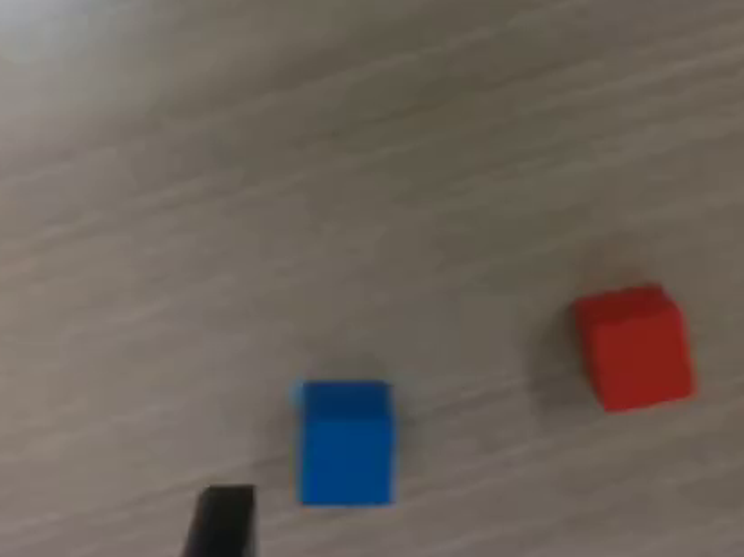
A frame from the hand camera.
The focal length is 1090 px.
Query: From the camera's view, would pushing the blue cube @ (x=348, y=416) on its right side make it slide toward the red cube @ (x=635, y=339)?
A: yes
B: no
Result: B
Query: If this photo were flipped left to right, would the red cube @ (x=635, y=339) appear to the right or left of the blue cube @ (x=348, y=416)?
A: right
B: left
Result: B
